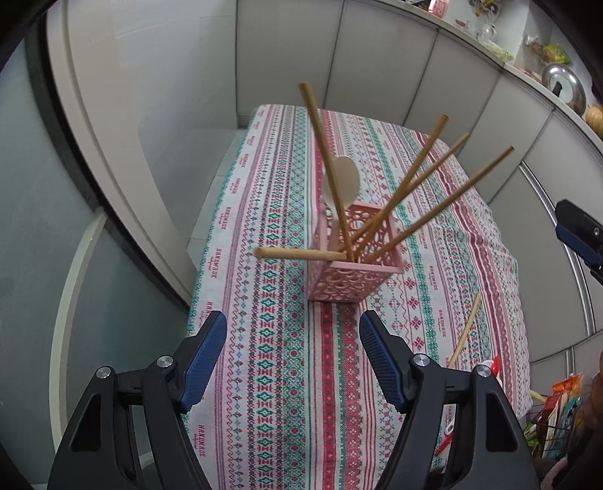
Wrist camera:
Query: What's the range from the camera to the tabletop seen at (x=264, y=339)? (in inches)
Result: In camera coordinates, the tabletop seen at (x=264, y=339) has a depth of 9.5 in.
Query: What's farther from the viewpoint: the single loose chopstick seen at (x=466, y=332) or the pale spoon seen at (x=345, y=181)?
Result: Of the single loose chopstick seen at (x=466, y=332) and the pale spoon seen at (x=345, y=181), the one sitting further away is the single loose chopstick.
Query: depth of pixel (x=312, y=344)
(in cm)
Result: Measured from the camera, pixel (x=312, y=344) is 24.6 cm away.
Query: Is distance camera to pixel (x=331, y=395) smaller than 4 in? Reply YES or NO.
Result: NO.
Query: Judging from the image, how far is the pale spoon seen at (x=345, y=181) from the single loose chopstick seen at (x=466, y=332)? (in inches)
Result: The vector from the pale spoon seen at (x=345, y=181) to the single loose chopstick seen at (x=466, y=332) has a length of 11.3 in.
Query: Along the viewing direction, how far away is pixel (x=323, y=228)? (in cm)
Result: From the viewpoint of this photo, pixel (x=323, y=228) is 20.3 cm away.
